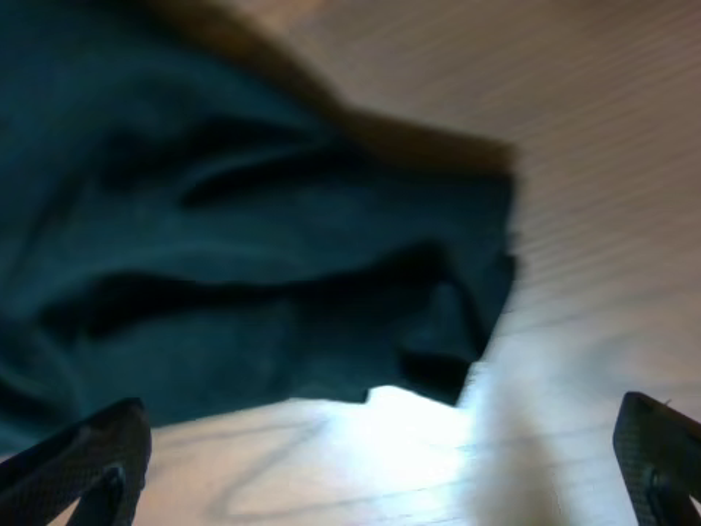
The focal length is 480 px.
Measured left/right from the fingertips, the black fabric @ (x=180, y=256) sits 9.0cm to the left.
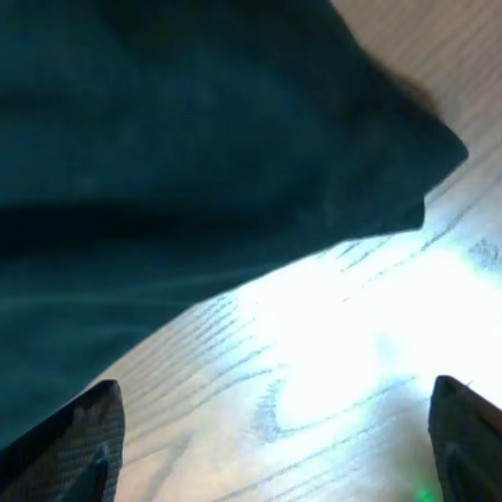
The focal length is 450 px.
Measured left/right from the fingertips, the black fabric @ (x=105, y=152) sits 8.2cm to the left.
